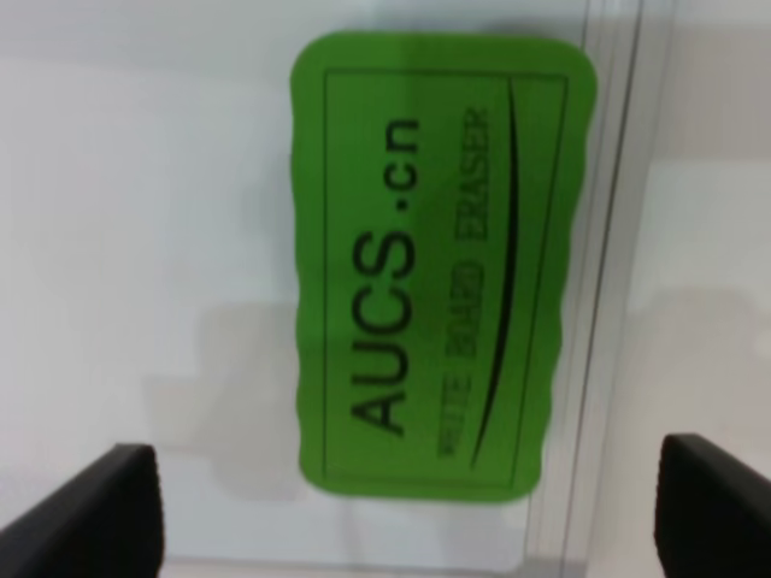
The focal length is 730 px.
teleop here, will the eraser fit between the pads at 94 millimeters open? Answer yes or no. Yes.
